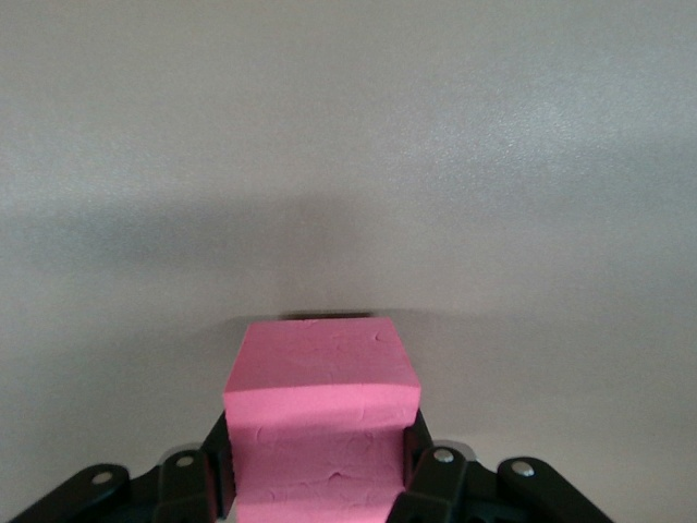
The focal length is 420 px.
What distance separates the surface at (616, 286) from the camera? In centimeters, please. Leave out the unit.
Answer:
19.4
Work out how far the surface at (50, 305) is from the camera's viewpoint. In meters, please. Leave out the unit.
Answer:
0.193
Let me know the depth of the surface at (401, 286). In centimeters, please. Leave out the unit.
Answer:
19.3
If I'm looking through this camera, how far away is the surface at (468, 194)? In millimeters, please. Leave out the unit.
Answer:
186
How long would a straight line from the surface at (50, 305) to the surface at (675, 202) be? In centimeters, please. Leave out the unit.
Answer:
28.9
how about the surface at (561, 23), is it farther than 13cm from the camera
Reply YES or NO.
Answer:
YES
